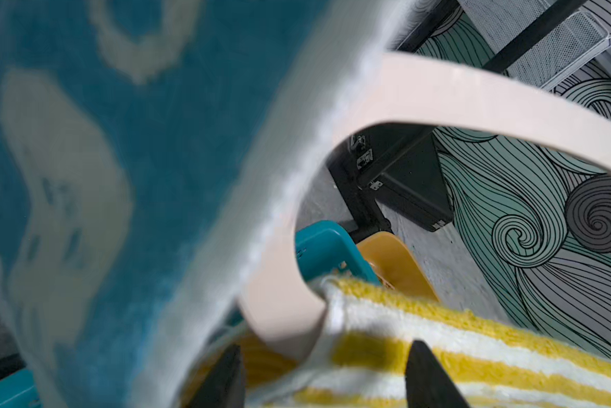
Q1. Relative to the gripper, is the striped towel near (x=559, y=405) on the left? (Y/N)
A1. N

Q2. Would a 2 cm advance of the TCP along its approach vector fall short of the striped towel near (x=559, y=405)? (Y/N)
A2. Y

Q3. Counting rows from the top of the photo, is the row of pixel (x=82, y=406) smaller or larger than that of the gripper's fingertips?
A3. larger

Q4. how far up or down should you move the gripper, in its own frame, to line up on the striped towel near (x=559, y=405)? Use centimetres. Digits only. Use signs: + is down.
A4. 9.1

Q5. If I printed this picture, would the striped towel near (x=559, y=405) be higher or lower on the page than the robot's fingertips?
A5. lower

